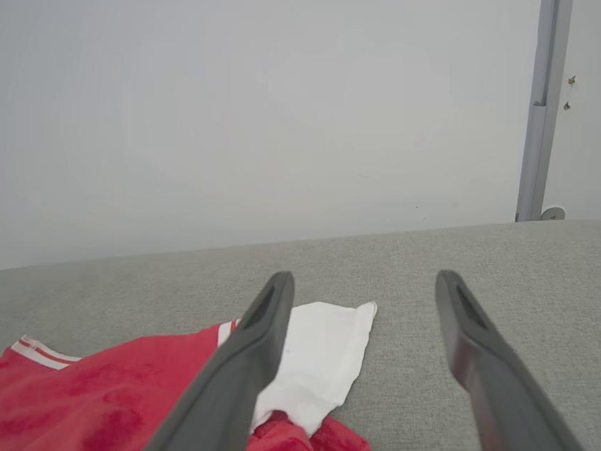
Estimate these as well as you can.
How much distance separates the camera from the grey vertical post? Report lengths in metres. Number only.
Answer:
0.503
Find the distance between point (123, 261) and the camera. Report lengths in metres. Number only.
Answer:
0.520
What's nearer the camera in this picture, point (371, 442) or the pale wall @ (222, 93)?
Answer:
point (371, 442)
